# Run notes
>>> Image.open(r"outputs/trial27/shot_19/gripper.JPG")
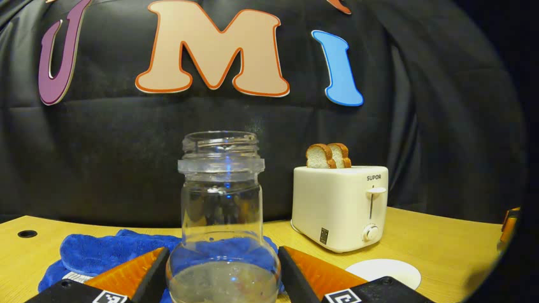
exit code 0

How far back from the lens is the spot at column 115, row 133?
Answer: 324 mm
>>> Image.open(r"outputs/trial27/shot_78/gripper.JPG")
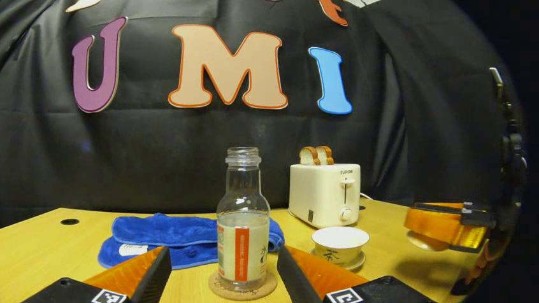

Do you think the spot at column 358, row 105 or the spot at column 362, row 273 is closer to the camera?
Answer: the spot at column 362, row 273
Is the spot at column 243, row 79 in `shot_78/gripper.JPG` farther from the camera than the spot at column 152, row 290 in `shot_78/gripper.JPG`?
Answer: yes
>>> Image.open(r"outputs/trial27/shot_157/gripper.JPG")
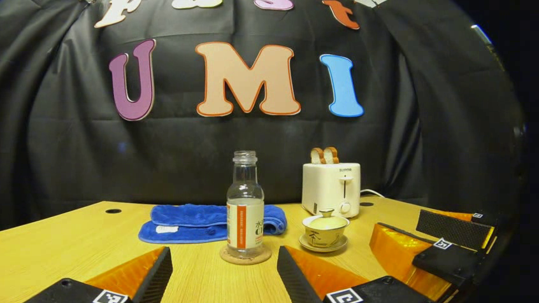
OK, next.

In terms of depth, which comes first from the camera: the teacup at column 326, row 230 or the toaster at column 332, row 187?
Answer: the teacup
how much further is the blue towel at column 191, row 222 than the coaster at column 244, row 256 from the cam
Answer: 137 mm
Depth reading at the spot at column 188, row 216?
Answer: 461 mm
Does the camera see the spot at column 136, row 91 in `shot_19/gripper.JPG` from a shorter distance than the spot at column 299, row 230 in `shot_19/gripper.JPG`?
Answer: yes
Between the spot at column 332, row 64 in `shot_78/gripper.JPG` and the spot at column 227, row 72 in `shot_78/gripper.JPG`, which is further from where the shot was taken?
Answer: the spot at column 332, row 64 in `shot_78/gripper.JPG`
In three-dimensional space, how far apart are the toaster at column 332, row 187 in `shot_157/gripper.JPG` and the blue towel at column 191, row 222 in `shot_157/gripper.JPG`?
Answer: 366 mm
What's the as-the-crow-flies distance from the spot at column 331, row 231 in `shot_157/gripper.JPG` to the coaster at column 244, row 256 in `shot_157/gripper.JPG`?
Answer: 152 mm
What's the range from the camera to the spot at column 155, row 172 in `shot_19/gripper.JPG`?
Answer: 366 mm
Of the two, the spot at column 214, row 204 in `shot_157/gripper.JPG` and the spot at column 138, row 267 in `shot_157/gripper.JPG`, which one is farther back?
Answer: the spot at column 214, row 204 in `shot_157/gripper.JPG`
